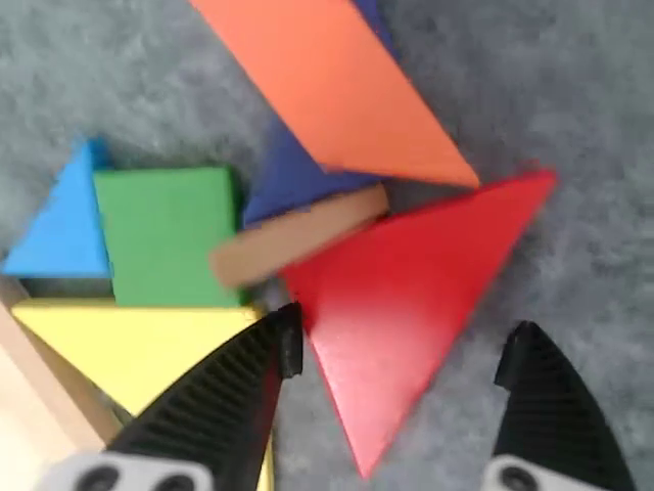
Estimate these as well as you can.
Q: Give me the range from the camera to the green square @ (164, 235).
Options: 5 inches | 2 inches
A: 5 inches
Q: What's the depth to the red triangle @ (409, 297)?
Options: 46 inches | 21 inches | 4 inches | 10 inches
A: 4 inches
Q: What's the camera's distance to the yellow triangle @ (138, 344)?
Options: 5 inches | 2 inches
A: 5 inches
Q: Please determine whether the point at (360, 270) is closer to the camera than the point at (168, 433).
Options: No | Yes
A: No
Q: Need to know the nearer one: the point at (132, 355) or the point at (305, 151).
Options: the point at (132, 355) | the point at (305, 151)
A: the point at (305, 151)
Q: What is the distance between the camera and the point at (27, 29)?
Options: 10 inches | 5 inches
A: 5 inches
